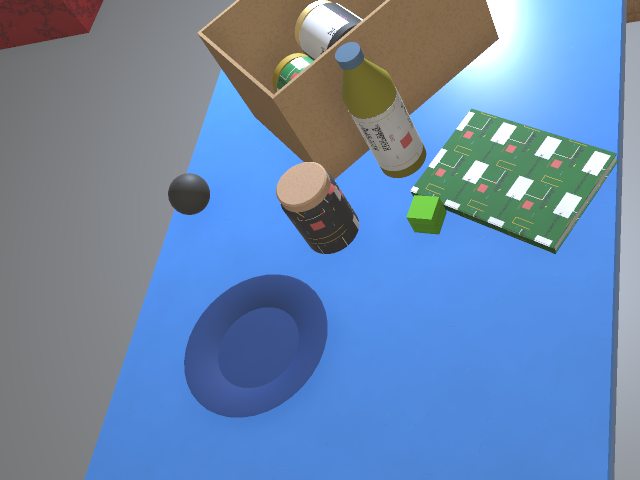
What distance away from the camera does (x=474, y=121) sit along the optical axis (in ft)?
3.634

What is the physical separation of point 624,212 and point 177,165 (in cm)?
124.6

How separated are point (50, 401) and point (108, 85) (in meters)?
1.120

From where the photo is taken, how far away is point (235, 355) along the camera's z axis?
1.066 m

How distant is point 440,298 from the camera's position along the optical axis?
3.286 ft

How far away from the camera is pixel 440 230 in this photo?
105.3 cm

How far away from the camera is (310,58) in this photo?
1.217m

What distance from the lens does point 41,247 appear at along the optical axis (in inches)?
101.87

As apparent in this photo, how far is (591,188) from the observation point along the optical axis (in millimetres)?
987

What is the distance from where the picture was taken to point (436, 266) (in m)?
1.028

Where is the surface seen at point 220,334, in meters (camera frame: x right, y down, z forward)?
(-0.121, 0.115, 1.090)

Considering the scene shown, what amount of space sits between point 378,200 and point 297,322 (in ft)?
0.614

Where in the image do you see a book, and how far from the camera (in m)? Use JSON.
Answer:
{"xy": [516, 178], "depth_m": 1.035}

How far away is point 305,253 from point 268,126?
0.224 metres

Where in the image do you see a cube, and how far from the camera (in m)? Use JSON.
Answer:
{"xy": [426, 214], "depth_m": 1.034}

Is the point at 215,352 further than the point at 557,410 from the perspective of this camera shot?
Yes

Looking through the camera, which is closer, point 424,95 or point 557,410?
point 557,410

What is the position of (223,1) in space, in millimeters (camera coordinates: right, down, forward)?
(-313, -774, 2909)

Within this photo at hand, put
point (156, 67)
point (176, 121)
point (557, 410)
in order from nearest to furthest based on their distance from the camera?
point (557, 410) < point (176, 121) < point (156, 67)
